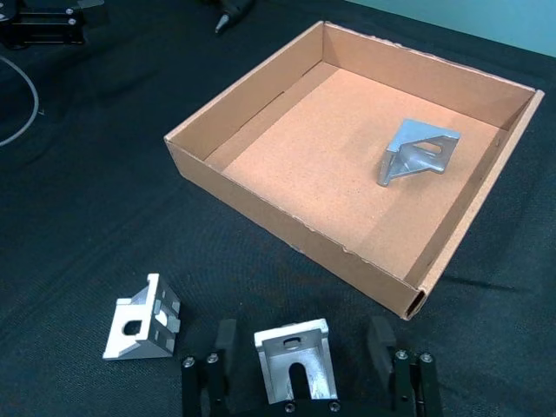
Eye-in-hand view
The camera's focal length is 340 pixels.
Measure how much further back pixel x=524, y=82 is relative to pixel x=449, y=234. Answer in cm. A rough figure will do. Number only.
12
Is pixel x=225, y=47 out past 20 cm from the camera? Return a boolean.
true
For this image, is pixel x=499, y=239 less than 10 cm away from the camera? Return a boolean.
false
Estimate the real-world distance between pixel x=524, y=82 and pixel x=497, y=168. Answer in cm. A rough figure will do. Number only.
18
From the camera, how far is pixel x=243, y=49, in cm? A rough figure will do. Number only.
38
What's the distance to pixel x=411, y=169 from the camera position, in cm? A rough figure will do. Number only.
26
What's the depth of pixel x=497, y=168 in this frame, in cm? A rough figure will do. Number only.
21
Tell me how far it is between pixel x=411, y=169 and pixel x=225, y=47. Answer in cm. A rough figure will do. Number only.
26
